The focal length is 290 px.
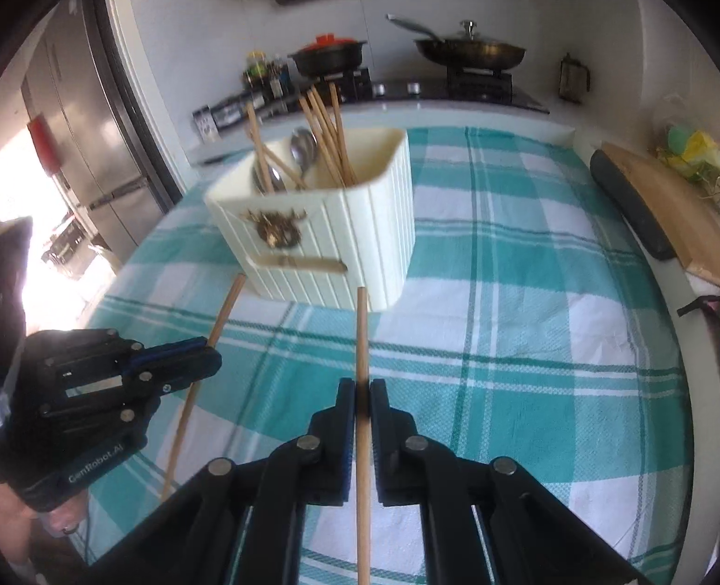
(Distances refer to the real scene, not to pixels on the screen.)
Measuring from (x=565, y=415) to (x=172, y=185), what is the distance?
103.5 cm

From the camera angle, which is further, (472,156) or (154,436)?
(472,156)

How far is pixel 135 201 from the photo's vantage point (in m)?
0.827

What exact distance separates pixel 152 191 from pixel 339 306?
94.6 centimetres

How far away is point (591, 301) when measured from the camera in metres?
0.216

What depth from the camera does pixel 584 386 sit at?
17.2 cm

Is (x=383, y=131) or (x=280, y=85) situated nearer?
(x=383, y=131)

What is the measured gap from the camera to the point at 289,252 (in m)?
0.223

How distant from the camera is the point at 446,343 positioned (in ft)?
0.741

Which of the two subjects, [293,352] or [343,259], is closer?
[343,259]

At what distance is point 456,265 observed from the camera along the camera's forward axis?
277mm

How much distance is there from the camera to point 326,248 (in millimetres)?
207

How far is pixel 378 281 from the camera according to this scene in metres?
0.229

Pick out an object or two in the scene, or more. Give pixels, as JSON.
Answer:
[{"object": "steel fridge", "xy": [85, 141]}]

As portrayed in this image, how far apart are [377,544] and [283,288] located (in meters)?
0.233

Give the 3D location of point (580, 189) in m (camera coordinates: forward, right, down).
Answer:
(0.346, 0.361, -0.178)

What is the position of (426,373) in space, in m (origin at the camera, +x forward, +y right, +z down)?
(0.213, 0.052, 0.063)

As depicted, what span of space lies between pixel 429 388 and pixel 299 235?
0.491ft
